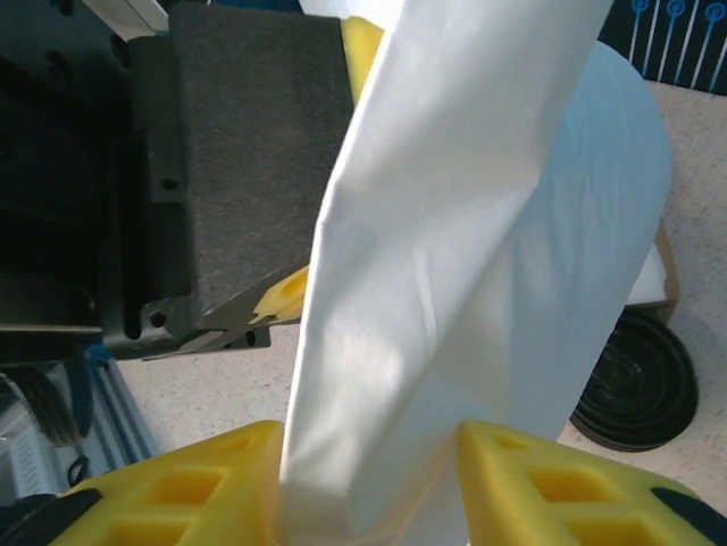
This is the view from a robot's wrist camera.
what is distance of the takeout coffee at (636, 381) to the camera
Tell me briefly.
The camera is separated from the takeout coffee at (636, 381) by 32.1cm.
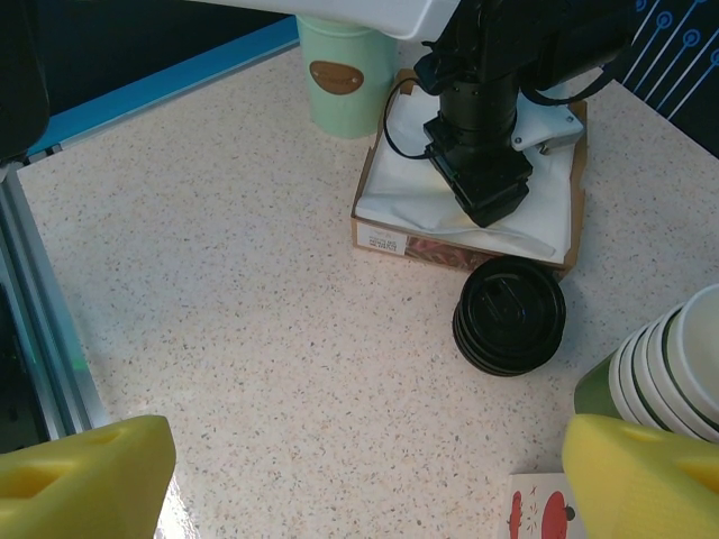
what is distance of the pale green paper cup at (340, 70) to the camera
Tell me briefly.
The camera is separated from the pale green paper cup at (340, 70) by 44.8cm.
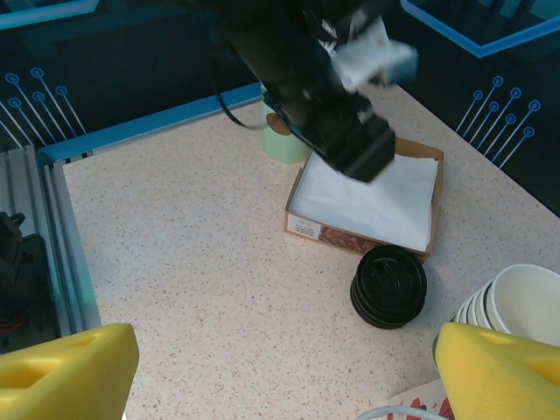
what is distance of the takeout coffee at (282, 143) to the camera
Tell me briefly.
The camera is separated from the takeout coffee at (282, 143) by 58.6cm.
